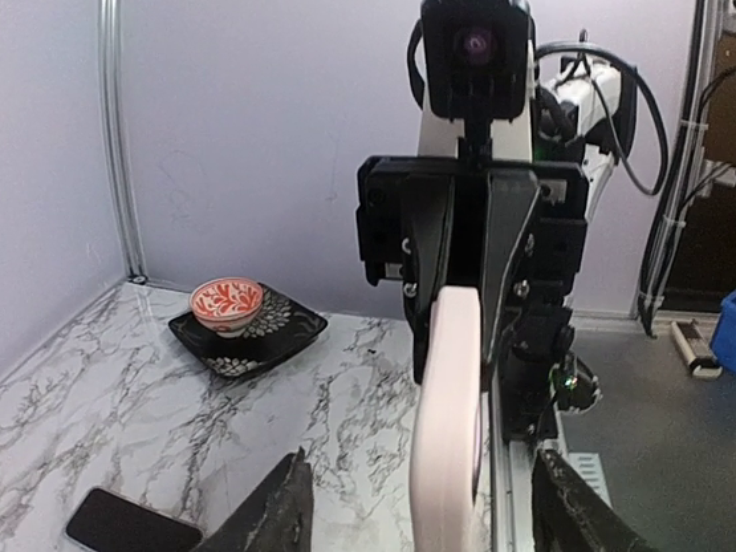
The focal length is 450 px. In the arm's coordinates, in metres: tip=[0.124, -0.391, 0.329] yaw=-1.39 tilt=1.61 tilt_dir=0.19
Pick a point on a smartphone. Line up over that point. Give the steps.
Smartphone: pixel (108, 524)
Going straight down, the gripper lands at: (422, 475)
Gap right in the image ≈ -0.288 m
Gap up in the image ≈ 0.111 m (as if seen from straight overhead; perspective puts the point's pixel below the landing spot)
Image right, in the arm's axes = (cos(yaw), sin(yaw)) = (cos(-1.39), sin(-1.39)) = (0.180, -0.984)
Image up, in the arm's axes = (-sin(yaw), cos(yaw)) = (0.984, 0.180)
Move = gap right * image right + gap up * image up = -0.288 * (0.180, -0.984) + 0.111 * (0.984, 0.180) = (0.057, 0.303) m
Target = tip + move = (0.124, -0.391) + (0.057, 0.303) = (0.181, -0.088) m
Distance to move = sqrt(0.057^2 + 0.303^2) = 0.308 m
Already lined up (within 0.02 m)? 0.308 >= 0.02, so no
